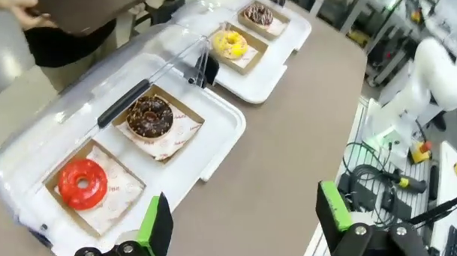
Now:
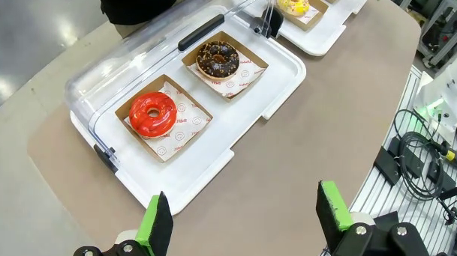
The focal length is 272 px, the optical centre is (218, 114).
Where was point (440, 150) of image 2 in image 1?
[393, 178]
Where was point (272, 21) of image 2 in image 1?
[206, 70]
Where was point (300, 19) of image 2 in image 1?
[238, 63]
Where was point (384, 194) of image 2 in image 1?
hidden
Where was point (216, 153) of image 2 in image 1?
hidden
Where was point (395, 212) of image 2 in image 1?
hidden
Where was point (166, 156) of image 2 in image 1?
[102, 228]
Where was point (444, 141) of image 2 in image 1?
[396, 168]
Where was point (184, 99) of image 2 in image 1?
[115, 164]
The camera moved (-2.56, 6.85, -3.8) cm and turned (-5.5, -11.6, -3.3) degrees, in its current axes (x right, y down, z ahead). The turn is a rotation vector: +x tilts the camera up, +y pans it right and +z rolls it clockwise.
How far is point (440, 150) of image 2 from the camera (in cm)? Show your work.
In image 1: (393, 178)
Lens distortion: too large to triangulate
Depth ≈ 69.7 cm
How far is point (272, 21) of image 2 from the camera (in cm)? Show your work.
In image 1: (206, 70)
Lens distortion: too large to triangulate
Depth ≈ 60.5 cm
